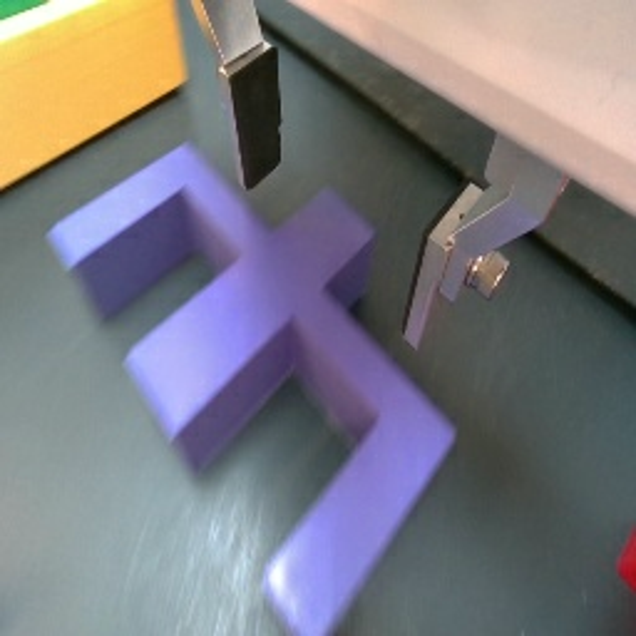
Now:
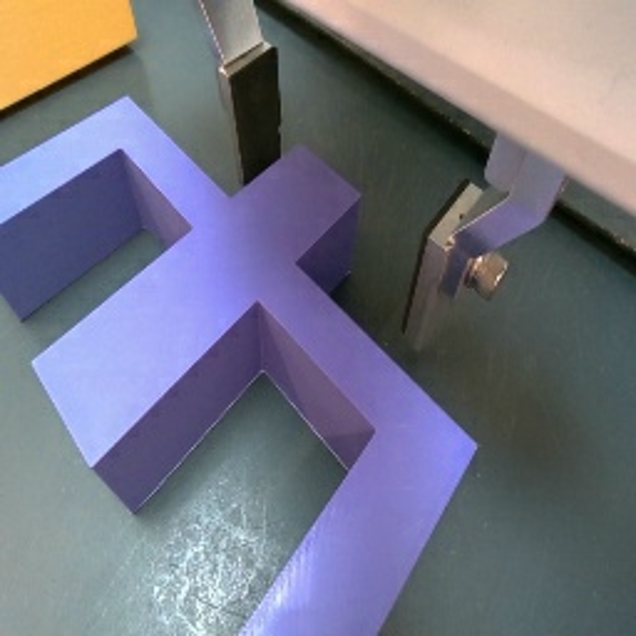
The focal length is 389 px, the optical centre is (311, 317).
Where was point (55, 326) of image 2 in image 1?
[128, 326]
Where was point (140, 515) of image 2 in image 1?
[200, 476]
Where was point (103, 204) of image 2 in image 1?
[167, 230]
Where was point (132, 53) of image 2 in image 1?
[183, 93]
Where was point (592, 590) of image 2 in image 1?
[549, 552]
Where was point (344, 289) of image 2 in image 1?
[358, 307]
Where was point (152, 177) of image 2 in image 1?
[210, 212]
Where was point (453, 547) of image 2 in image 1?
[441, 514]
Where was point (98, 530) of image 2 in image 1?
[167, 484]
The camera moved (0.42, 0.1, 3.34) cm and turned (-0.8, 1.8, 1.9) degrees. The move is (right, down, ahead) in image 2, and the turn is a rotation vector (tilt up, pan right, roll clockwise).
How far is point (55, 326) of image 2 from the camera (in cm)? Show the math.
In image 1: (128, 326)
Lens distortion: small
Corrected for the turn = (128, 326) rotated by (0.8, -1.8, -1.9) degrees = (113, 327)
Parallax in x = 113 - 55 = 58 px
Pixels from centre = 113 - 311 = -198 px
Depth = (focal length * move right - pixels from centre * move ahead) / parallax = (389 * 0.42 - (-198) * 3.34) / 58 = (163.38 - (-661.32)) / 58 = 824.7 / 58 = 14.2 cm
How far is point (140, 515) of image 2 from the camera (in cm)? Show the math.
In image 1: (200, 476)
Lens distortion: small, but non-square pixels can throw off triangulation
Depth ≈ 11.2 cm
